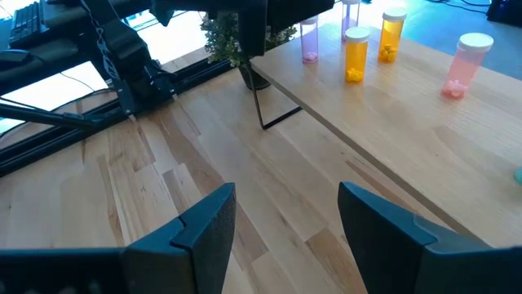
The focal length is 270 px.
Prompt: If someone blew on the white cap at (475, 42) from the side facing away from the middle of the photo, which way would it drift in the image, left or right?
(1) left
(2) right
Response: 1

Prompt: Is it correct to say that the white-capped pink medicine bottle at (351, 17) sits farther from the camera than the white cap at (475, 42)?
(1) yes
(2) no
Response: 1

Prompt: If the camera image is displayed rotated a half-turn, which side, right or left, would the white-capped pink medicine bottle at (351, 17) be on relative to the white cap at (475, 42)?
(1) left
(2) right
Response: 2

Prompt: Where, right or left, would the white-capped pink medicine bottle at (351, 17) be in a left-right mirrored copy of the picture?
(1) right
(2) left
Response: 2

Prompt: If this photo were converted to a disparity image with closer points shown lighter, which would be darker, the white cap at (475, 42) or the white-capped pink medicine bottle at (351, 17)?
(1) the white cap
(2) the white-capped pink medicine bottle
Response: 2

